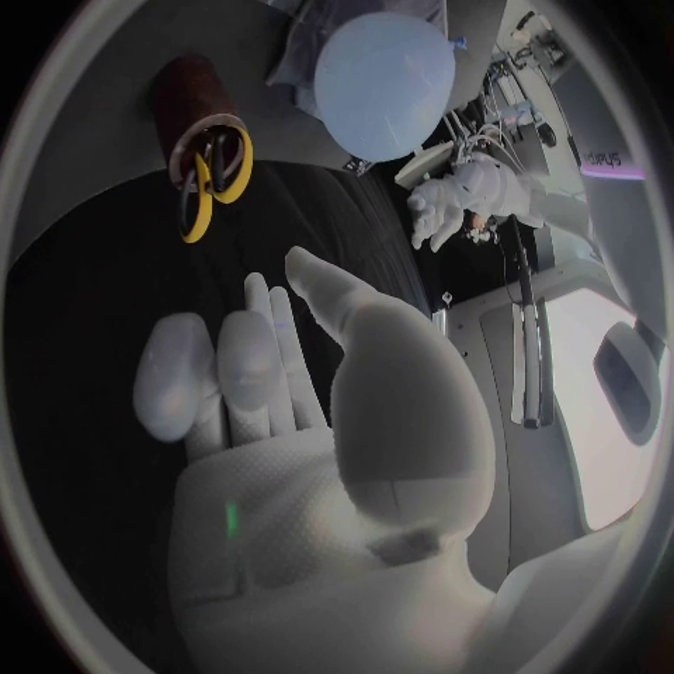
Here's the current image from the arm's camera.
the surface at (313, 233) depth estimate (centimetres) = 87.0
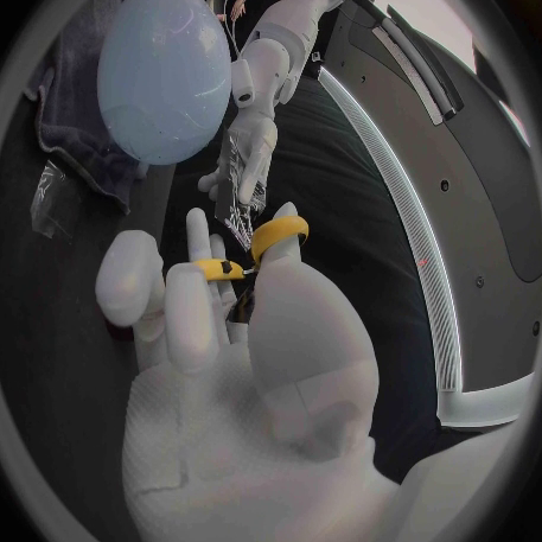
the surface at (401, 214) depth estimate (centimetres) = 107.3
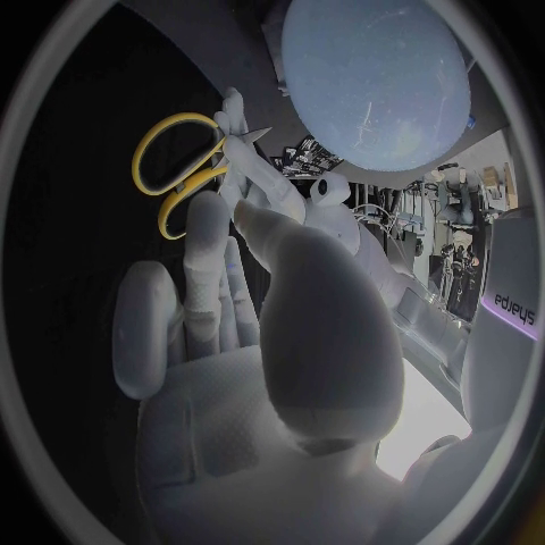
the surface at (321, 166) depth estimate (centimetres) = 47.2
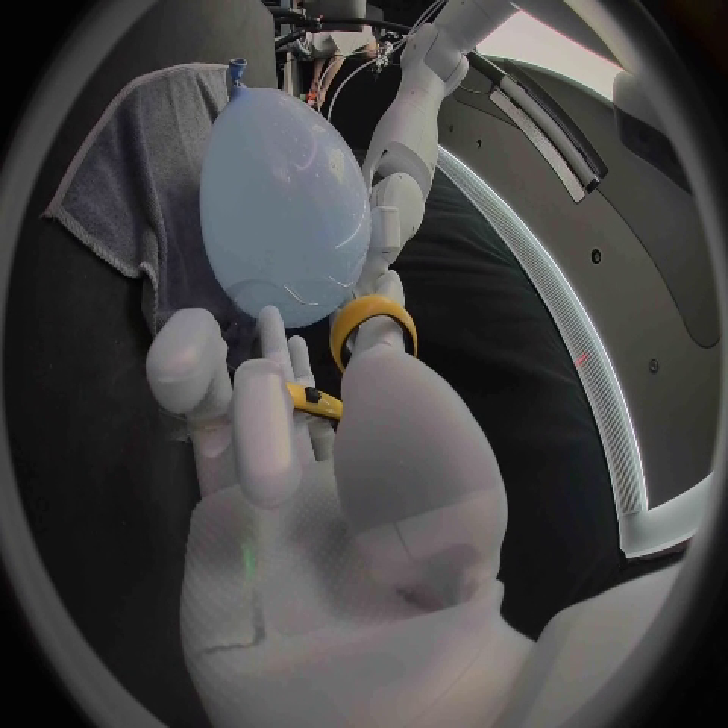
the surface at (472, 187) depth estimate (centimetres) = 144.0
